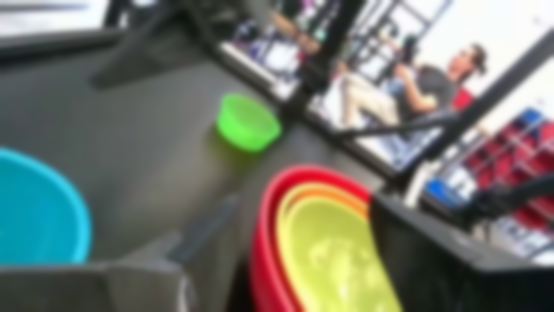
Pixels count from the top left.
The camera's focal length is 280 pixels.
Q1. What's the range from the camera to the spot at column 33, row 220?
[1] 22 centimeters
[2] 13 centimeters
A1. 1

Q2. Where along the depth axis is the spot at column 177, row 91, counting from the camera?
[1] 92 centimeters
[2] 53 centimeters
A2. 2

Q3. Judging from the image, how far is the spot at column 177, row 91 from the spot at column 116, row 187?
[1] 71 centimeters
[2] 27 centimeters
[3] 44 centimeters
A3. 2

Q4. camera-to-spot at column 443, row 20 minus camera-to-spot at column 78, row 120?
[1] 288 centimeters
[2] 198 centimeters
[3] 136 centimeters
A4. 1

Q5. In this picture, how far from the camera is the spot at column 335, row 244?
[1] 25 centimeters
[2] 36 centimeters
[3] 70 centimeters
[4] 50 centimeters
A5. 2

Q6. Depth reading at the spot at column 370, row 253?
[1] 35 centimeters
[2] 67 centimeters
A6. 1

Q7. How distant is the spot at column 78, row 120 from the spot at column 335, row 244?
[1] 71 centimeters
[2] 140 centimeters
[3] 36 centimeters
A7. 3

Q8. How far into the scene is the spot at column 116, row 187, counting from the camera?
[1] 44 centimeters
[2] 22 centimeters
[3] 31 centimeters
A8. 3

